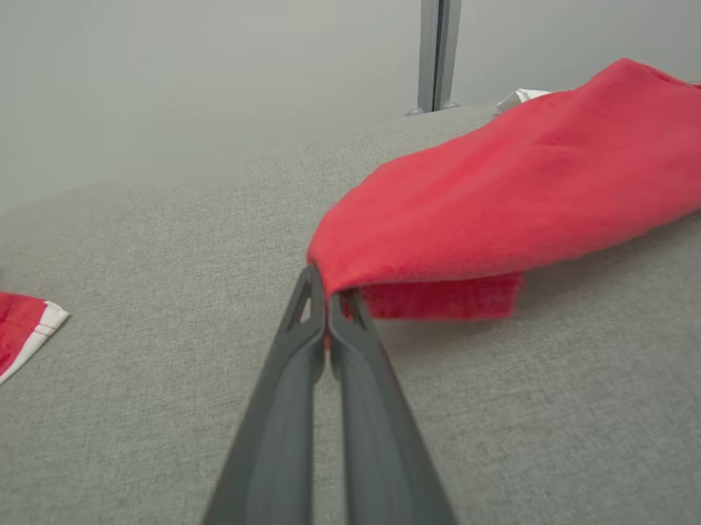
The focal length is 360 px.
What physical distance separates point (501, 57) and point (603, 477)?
69.7 cm

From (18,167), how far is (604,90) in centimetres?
88.8

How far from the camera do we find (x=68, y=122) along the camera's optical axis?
0.59m

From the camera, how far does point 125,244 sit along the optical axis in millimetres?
272

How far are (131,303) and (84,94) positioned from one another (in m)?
0.55

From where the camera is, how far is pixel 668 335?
17.5 cm

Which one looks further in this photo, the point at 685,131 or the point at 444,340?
the point at 685,131

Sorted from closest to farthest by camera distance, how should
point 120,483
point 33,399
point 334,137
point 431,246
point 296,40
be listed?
1. point 431,246
2. point 120,483
3. point 33,399
4. point 334,137
5. point 296,40

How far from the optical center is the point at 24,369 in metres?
0.20

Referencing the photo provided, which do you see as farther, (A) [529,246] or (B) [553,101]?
(B) [553,101]

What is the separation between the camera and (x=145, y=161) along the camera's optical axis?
66.0cm

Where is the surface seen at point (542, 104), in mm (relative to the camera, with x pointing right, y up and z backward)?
(119, 98, -220)

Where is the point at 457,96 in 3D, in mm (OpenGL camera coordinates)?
(204, 317, -679)

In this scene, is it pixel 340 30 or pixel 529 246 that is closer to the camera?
pixel 529 246

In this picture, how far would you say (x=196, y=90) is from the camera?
59.1 cm

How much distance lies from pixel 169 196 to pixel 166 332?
0.17 metres

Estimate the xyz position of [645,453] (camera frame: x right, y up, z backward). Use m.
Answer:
(0.119, -0.078, -0.146)

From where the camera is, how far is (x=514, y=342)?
18.0 centimetres

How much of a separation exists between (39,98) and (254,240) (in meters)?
0.60

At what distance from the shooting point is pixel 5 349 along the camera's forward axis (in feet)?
0.66

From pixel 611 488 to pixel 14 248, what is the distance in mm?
448

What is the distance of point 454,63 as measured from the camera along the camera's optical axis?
2.091ft

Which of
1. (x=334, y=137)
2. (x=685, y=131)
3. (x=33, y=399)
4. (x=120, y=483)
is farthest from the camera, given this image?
(x=334, y=137)
